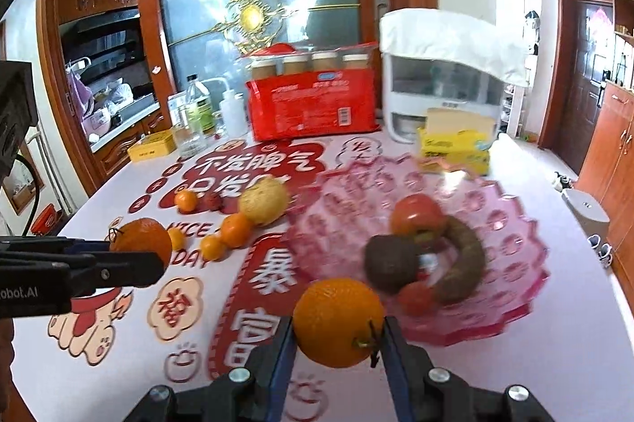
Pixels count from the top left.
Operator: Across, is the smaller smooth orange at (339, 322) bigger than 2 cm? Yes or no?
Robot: yes
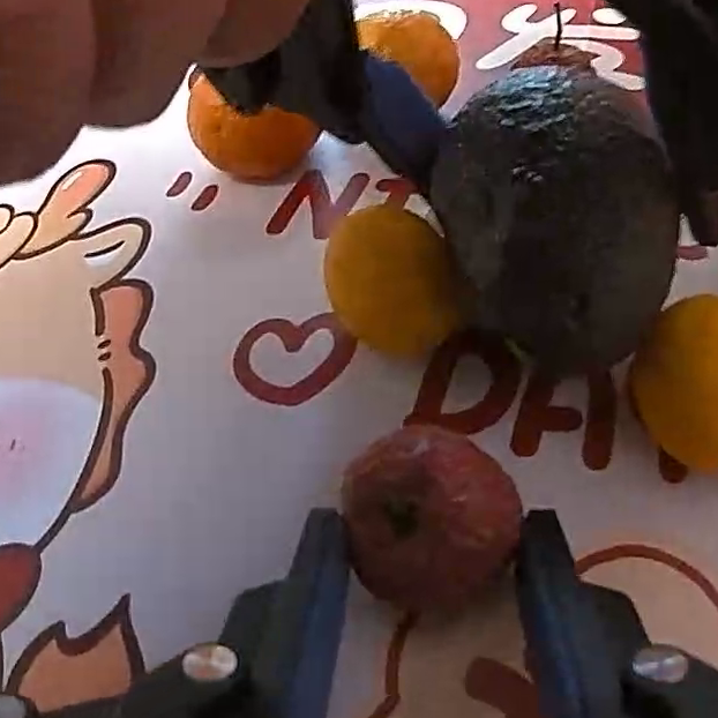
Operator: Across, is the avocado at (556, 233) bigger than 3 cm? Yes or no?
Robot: yes
